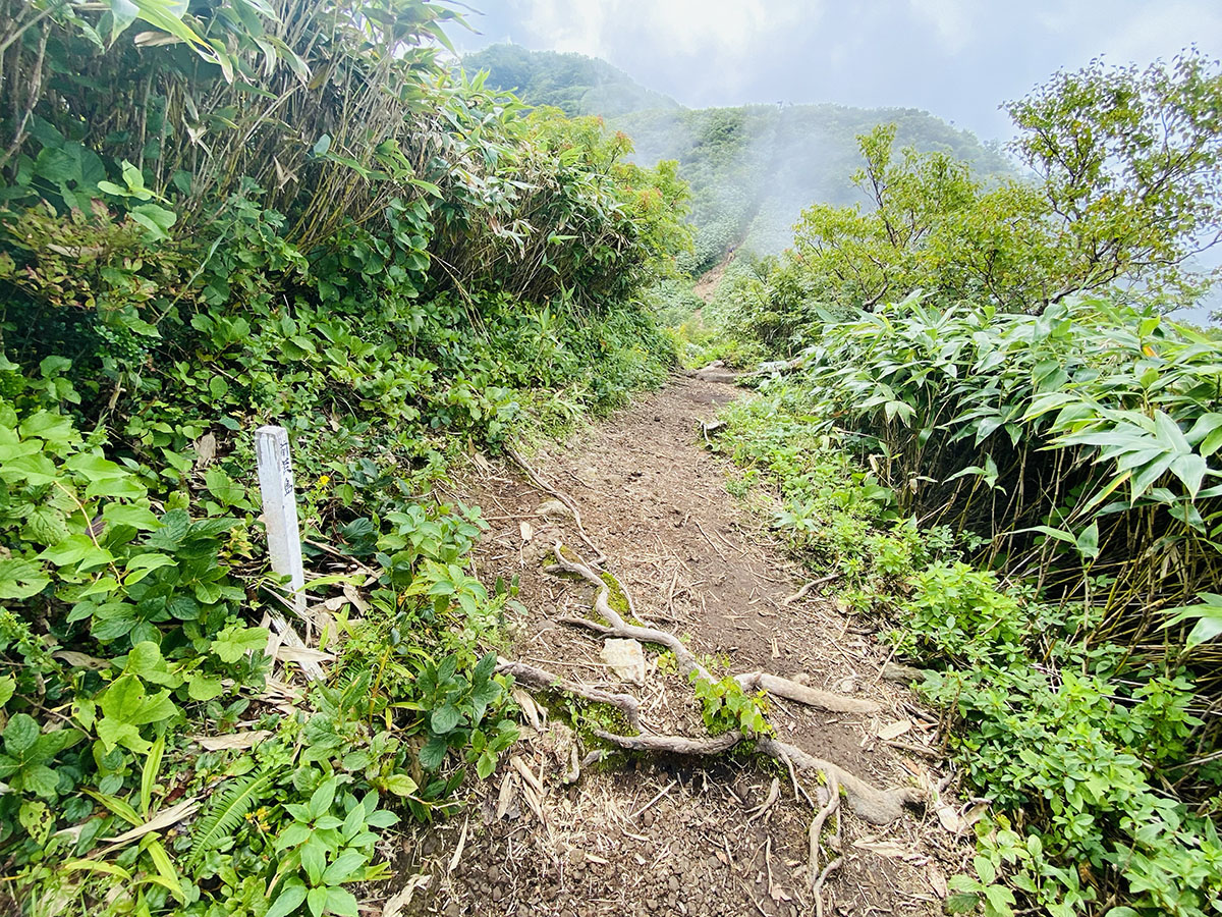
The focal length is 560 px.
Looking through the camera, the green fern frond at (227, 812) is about 87.0 cm away.
